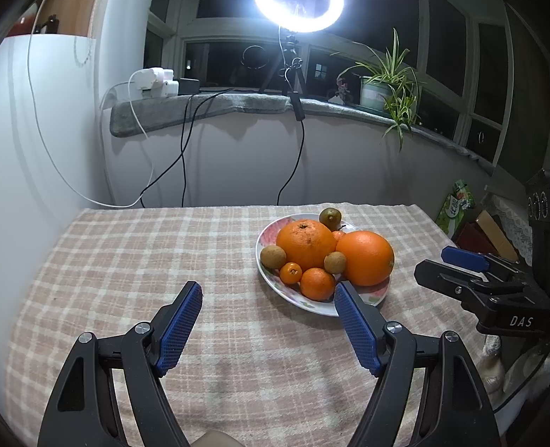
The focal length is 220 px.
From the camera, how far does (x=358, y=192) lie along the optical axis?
61.5 cm

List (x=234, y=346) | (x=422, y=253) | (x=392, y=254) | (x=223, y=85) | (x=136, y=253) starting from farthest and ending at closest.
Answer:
(x=223, y=85), (x=422, y=253), (x=136, y=253), (x=392, y=254), (x=234, y=346)

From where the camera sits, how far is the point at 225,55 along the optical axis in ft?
3.011

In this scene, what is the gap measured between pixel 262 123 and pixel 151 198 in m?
0.345

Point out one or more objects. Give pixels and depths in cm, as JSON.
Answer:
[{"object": "checked cloth", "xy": [132, 261], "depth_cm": 25.2}]

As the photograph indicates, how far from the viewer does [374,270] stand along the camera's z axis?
0.701 ft

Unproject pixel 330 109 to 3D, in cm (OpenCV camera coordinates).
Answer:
(13.3, -27.0, 45.4)

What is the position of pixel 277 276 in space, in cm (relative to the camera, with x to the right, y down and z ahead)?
(0.3, 5.9, 24.1)

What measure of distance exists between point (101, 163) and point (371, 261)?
61.3cm

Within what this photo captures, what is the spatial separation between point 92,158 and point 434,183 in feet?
3.517

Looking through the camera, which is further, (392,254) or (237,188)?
(237,188)

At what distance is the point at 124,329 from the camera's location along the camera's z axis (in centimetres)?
17.1

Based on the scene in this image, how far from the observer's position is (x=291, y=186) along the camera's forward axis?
569mm

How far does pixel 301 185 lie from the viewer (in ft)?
1.873

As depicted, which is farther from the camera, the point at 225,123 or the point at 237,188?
the point at 237,188

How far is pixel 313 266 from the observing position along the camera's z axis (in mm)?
238

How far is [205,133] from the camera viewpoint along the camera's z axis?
44.7cm

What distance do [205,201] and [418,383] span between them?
1.888 ft
